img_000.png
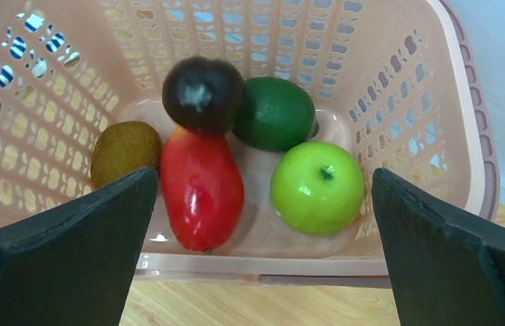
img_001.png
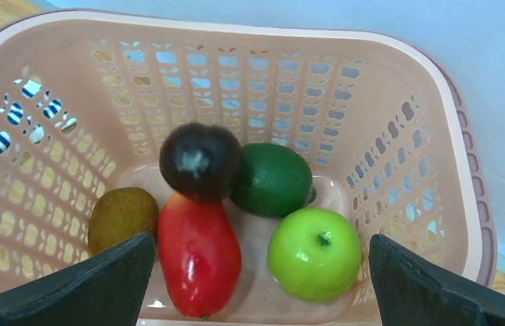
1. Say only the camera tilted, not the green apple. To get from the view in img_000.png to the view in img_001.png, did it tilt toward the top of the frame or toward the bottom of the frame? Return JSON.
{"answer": "toward the top of the frame"}
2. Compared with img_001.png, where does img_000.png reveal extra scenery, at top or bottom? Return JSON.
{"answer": "bottom"}
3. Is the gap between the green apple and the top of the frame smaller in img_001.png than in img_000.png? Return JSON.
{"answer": "no"}
